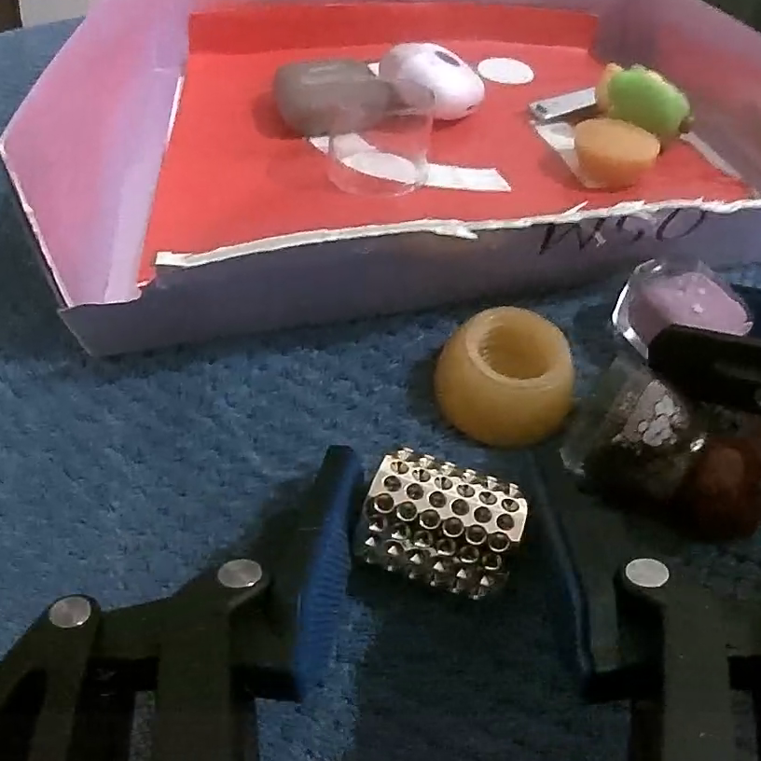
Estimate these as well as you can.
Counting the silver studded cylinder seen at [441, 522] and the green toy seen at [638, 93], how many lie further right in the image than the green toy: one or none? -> none
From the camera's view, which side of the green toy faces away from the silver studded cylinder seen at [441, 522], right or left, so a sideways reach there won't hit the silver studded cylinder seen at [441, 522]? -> right
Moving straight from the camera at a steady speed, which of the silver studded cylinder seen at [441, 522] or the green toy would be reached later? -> the green toy
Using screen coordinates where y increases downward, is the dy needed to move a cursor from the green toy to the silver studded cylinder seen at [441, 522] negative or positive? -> positive
